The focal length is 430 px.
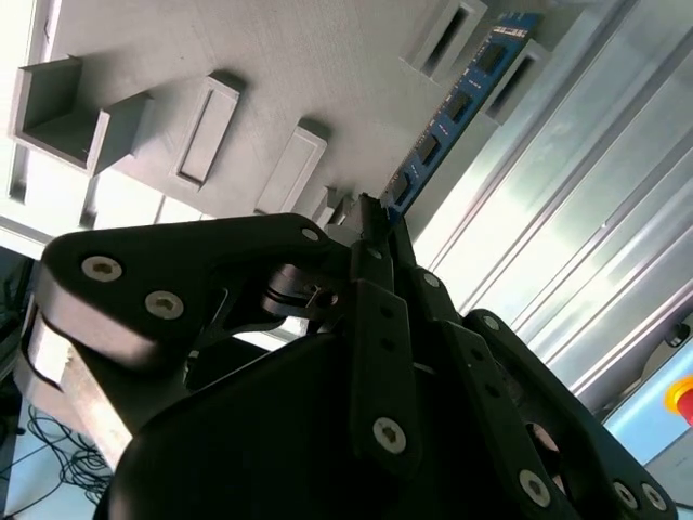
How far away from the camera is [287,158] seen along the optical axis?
220 millimetres

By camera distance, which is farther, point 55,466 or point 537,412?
point 55,466

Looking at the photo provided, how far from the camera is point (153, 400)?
0.07m

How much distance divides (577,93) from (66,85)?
0.823ft

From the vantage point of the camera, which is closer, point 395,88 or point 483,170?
point 395,88

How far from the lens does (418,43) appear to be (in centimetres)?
19.2

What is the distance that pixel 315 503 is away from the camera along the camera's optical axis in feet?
0.19

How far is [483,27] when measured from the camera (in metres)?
0.20

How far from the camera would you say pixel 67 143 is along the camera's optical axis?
19.6 cm

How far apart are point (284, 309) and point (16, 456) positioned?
6.144 ft

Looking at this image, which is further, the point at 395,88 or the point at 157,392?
the point at 395,88

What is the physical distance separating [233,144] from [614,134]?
0.20 metres

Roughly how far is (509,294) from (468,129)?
0.12m

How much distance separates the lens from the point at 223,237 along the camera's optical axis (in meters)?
0.10

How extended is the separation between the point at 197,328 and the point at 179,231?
0.03m

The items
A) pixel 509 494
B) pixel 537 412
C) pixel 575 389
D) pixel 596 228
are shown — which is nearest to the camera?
pixel 509 494

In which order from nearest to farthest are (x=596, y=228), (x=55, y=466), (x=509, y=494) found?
(x=509, y=494) < (x=596, y=228) < (x=55, y=466)

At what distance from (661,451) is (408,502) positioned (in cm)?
33.6

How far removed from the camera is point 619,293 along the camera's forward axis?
10.96 inches

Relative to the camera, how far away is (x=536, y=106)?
22.0cm

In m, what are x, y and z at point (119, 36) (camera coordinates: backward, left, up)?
(-0.198, 0.105, 0.103)

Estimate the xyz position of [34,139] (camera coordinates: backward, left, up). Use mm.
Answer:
(-187, 137, 52)

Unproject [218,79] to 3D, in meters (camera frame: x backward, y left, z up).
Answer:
(-0.199, 0.059, 0.083)
